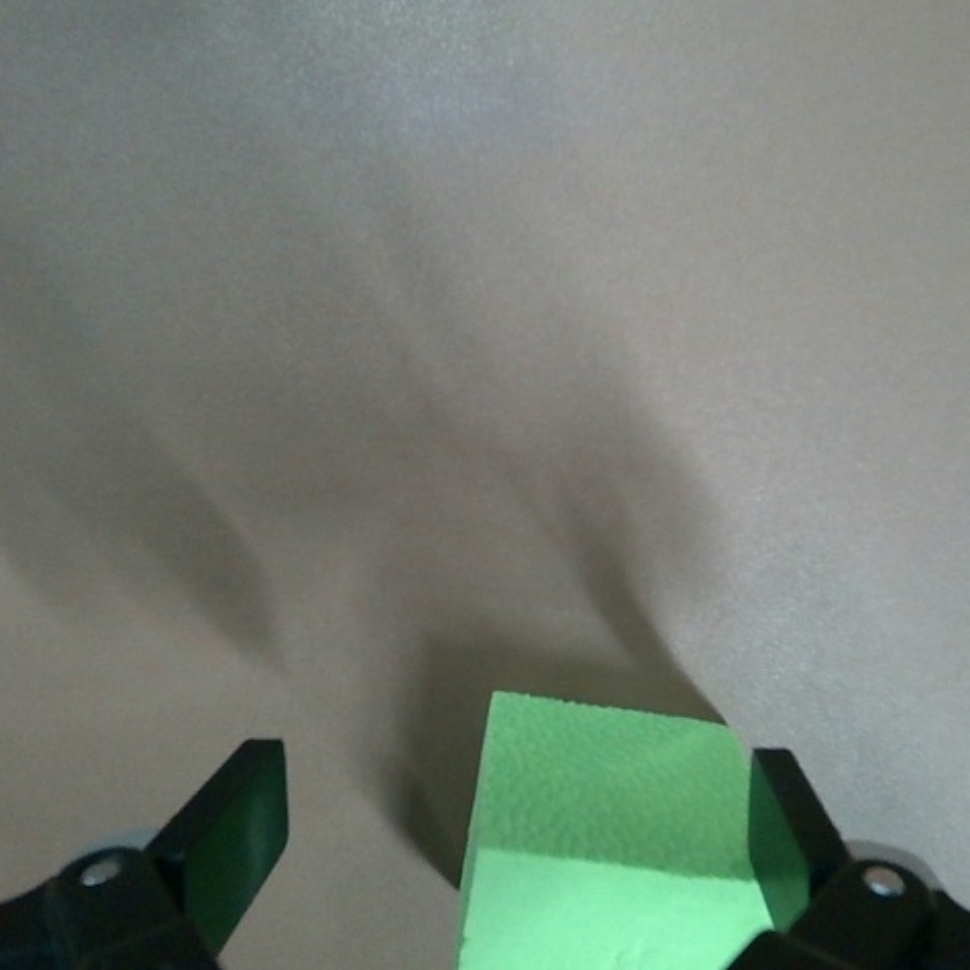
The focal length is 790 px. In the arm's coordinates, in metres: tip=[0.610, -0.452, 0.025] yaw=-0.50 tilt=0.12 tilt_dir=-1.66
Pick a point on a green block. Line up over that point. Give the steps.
Green block: pixel (604, 828)
Going straight down, the gripper lands at: (519, 788)
Error right in the picture ≈ 0.017 m
Error up in the picture ≈ -0.001 m
Picture right, in the arm's axes = (cos(yaw), sin(yaw)) = (cos(-0.50), sin(-0.50)) = (0.878, -0.479)
Picture up, in the arm's axes = (-sin(yaw), cos(yaw)) = (0.479, 0.878)
Move = error right × picture right + error up × picture up = 0.017 × (0.878, -0.479) + (-0.001) × (0.479, 0.878) = (0.014, -0.009) m
Goal = tip + move = (0.610, -0.452) + (0.014, -0.009) = (0.624, -0.461) m
Distance to move = √(0.014² + (-0.009)²) = 0.017 m
Lined up before moving (within 0.02 m)? 0.017 < 0.02, so yes
